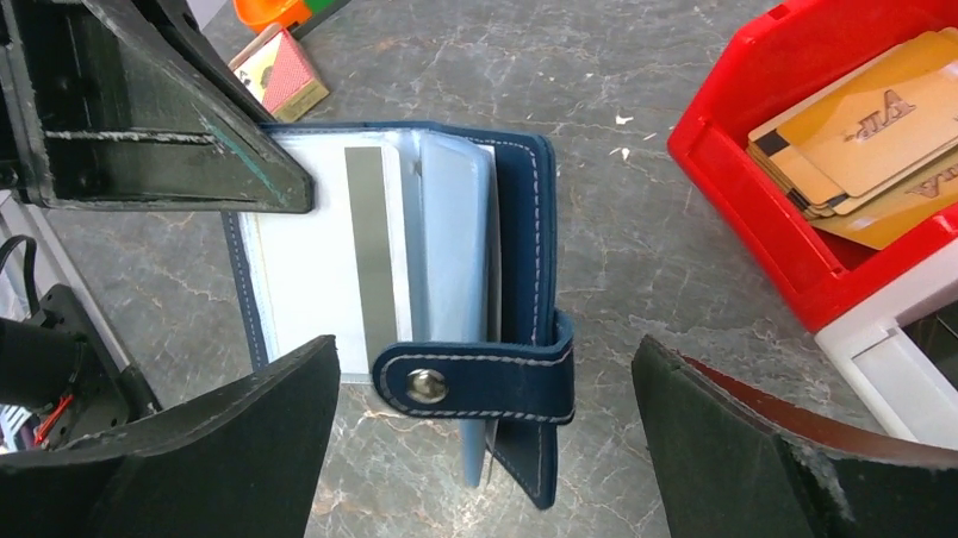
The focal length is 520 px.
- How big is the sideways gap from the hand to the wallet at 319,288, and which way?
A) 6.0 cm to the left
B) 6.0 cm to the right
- A) 6.0 cm to the left
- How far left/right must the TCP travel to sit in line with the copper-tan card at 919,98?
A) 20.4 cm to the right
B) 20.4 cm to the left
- A) 20.4 cm to the right
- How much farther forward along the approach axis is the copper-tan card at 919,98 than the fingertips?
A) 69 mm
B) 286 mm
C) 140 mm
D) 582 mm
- C) 140 mm
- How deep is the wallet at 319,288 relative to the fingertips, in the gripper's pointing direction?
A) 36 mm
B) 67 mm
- A) 36 mm
